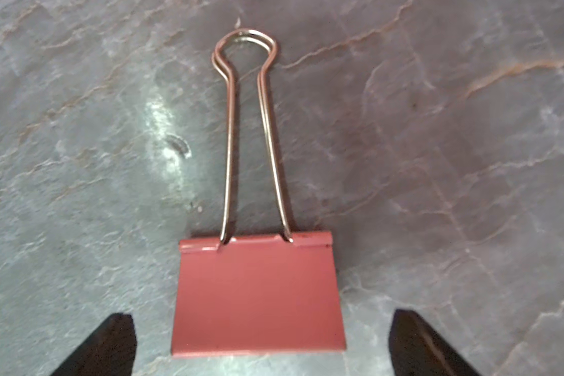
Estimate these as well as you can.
> How far does the pink clip at (256,294) sit from the gripper fingertips?
11 millimeters
